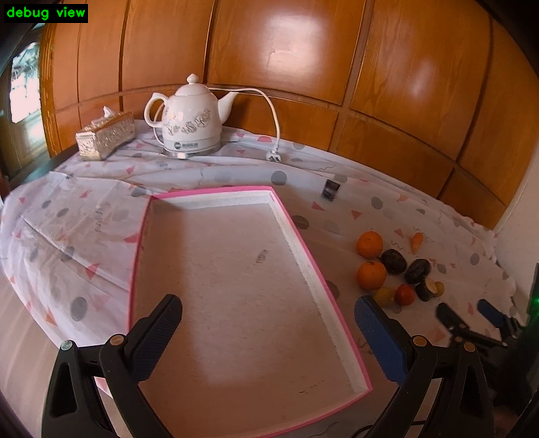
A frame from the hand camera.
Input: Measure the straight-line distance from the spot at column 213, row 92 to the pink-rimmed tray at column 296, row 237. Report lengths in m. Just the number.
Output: 0.484
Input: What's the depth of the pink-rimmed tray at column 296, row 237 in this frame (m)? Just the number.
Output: 0.249
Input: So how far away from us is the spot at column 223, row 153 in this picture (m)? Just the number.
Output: 0.455
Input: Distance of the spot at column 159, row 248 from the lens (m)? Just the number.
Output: 0.232
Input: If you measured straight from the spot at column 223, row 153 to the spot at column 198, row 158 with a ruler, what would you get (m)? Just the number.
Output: 0.066
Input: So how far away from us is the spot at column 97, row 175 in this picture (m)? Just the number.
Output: 0.348
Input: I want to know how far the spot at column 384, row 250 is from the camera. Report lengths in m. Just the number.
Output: 0.309
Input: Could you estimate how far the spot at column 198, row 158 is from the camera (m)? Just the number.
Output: 0.415
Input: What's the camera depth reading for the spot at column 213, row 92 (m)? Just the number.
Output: 0.460
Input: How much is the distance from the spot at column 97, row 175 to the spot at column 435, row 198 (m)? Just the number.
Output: 0.933
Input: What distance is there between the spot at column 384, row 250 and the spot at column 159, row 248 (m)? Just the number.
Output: 0.341
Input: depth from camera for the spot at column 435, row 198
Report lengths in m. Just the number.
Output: 0.483
